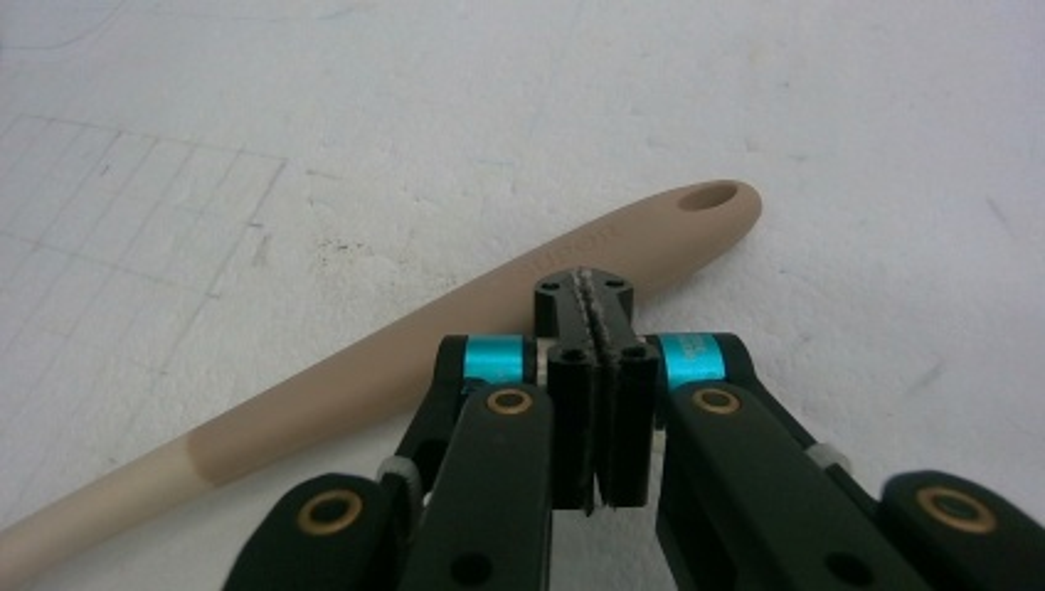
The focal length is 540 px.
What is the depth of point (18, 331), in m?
0.163
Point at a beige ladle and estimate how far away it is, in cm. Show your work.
Pixel: (407, 358)
Endpoints: (357, 344), (390, 415)
Apparent size = sqrt((390 - 357)^2 + (415 - 344)^2) = 78 px
Physical size ≈ 1.5 cm
Distance = focal length * physical size / apparent size = 540 * 1.5 / 78 = 10.4 cm
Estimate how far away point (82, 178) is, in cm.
18.7
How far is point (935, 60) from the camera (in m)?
0.132
